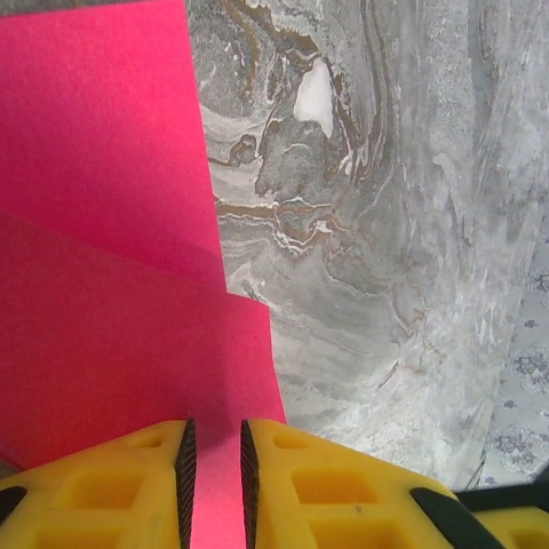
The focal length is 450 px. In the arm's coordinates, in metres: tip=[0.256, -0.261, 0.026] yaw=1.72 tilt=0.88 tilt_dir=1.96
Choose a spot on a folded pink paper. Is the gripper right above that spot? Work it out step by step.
Folded pink paper: at (36, 263)
Where the gripper would land: (200, 435)
Gap right in the picture ≈ -0.031 m
Gap up in the picture ≈ 0.043 m
Picture right, in the arm's axes = (cos(yaw), sin(yaw)) = (cos(1.72), sin(1.72)) = (-0.149, 0.989)
Picture up, in the arm's axes = (-sin(yaw), cos(yaw)) = (-0.989, -0.149)
Move = gap right × picture right + gap up × picture up = -0.031 × (-0.149, 0.989) + 0.043 × (-0.989, -0.149) = (-0.038, -0.037) m
Target = tip + move = (0.256, -0.261) + (-0.038, -0.037) = (0.218, -0.298) m
Distance to move = √((-0.038)² + (-0.037)²) = 0.053 m
Lined up (within 0.02 m)? 0.053 ≥ 0.02, so no
